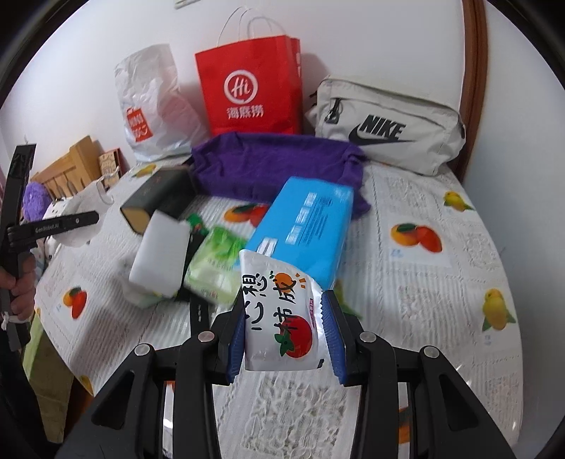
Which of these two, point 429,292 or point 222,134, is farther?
point 222,134

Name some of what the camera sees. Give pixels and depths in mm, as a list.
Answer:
- fruit-print tablecloth [441, 282]: 218 mm
- blue tissue pack [307, 226]: 213 mm
- white sponge block [160, 254]: 185 mm
- green wipes pack [215, 268]: 209 mm
- white snack packet [281, 311]: 106 mm
- dark tin box [155, 198]: 273 mm

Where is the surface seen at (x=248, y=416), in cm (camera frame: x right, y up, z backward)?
(-3.3, -15.3, -14.1)

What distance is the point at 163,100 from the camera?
380 millimetres

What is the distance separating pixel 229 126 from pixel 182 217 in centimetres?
29.8

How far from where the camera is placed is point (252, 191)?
1.079 ft

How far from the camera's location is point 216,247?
0.730 ft

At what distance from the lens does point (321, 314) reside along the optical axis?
0.121m

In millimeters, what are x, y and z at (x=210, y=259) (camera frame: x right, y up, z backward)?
(-78, -19, -212)

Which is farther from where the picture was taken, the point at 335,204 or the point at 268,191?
the point at 268,191

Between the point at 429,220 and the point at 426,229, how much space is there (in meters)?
0.027

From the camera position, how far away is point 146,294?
20.8cm

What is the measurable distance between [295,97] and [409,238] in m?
0.397

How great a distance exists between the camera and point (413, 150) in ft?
1.202

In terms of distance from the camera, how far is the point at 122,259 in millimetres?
273

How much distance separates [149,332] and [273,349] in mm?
190

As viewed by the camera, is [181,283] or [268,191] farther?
[268,191]

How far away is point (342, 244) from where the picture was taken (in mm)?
211
